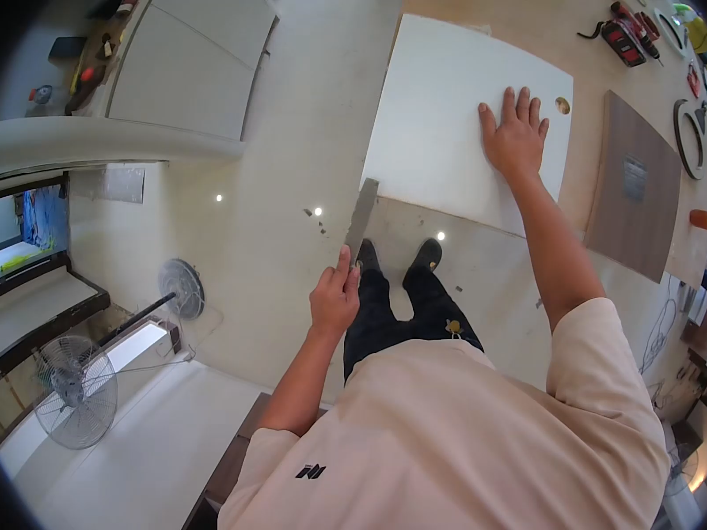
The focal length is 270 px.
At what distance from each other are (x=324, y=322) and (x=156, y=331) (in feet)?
5.371

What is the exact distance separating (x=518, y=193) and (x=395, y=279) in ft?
3.000

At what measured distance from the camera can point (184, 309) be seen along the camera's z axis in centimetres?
145.3

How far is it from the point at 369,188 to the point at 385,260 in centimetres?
84.1

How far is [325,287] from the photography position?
17.07 inches

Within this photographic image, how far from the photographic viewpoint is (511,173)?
1.095 feet

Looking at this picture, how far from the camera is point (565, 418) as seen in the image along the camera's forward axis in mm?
155

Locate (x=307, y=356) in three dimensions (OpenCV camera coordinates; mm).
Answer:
(-77, 147, 421)

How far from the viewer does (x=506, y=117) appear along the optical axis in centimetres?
33.3

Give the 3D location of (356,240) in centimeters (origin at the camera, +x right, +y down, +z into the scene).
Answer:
(0.4, -3.8, 43.3)

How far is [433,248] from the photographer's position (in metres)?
1.169

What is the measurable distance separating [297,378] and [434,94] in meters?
0.499

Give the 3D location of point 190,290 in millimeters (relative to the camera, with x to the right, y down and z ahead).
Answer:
(-977, 147, 1416)

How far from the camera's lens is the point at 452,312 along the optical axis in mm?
739

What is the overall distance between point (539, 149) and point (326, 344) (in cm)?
47.1

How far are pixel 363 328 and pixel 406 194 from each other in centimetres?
38.0

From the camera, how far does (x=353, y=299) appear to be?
0.447m

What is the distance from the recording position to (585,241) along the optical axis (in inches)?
15.23
